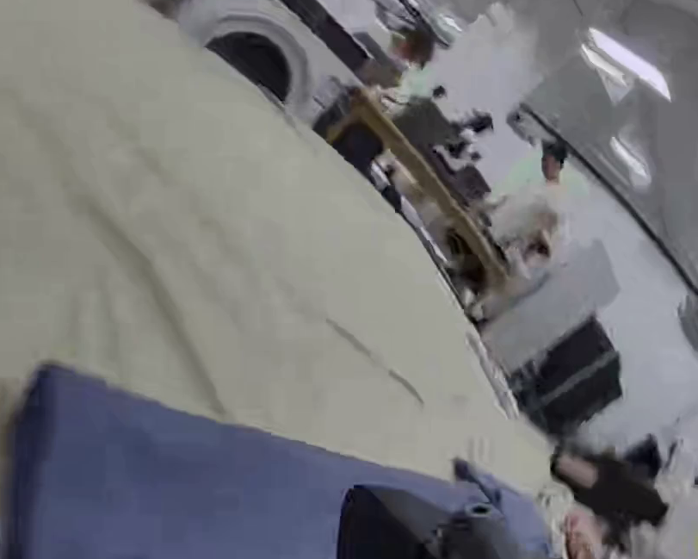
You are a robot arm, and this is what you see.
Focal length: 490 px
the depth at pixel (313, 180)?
0.783 m or so.
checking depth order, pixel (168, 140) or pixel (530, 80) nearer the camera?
Going with pixel (168, 140).
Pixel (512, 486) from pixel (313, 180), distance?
Somewhere around 0.589 m.
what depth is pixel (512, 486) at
The depth is 0.754 m.
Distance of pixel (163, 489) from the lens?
Roughly 0.174 m.
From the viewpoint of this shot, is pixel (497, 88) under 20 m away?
Yes
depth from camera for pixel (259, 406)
Approximately 0.273 m.
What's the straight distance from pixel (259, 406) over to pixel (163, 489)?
Close to 0.101 m.
